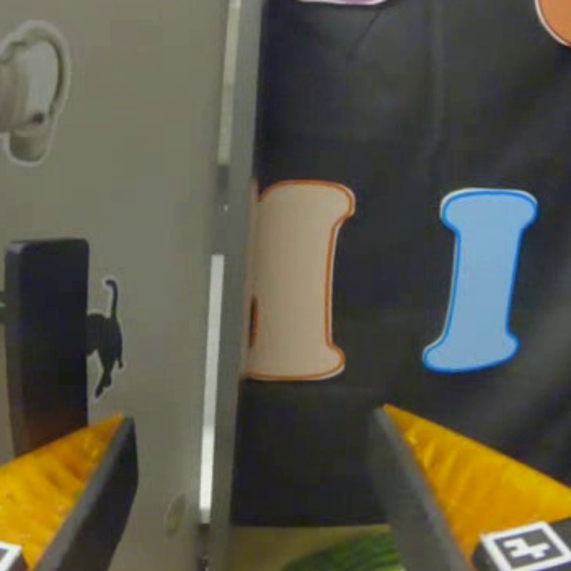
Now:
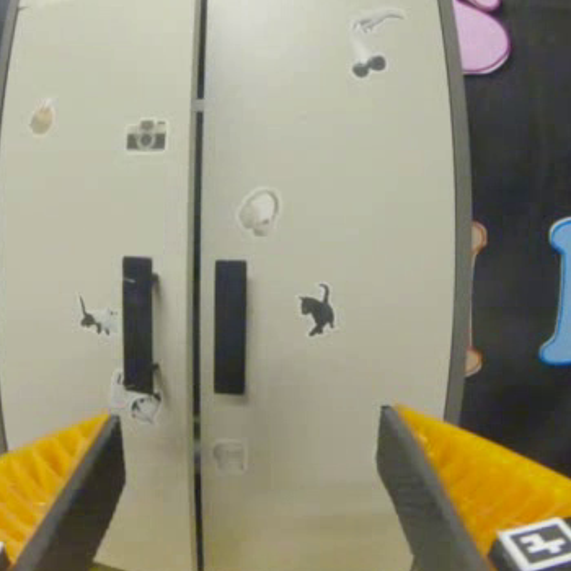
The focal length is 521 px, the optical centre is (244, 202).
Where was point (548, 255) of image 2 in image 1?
[440, 234]
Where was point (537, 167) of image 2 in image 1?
[428, 122]
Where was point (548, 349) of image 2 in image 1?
[434, 352]
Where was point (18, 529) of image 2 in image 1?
on the gripper
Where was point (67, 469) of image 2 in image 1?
on the gripper
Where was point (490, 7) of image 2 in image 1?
out of view
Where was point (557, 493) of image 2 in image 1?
on the gripper
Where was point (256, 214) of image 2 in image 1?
out of view
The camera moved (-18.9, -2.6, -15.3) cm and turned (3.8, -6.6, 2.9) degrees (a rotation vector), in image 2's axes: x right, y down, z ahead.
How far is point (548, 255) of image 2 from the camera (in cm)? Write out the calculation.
Match in image 1: (440, 234)
Lens distortion: too large to triangulate
Depth ≈ 83.5 cm
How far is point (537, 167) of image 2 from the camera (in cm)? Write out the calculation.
Match in image 1: (428, 122)
Lens distortion: too large to triangulate
Depth ≈ 84.2 cm
